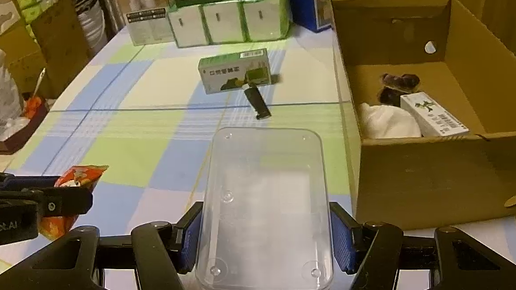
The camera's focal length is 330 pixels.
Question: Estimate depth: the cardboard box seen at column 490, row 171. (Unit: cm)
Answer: ~25.3cm

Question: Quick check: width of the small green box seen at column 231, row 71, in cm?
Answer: ~6.1cm

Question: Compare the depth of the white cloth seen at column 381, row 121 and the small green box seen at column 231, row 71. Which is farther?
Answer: the small green box

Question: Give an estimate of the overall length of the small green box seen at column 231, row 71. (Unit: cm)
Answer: ~11.6cm

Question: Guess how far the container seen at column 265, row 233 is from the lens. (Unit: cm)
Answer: ~12.1cm

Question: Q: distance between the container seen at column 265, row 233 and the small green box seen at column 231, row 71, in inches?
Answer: ~17.8in

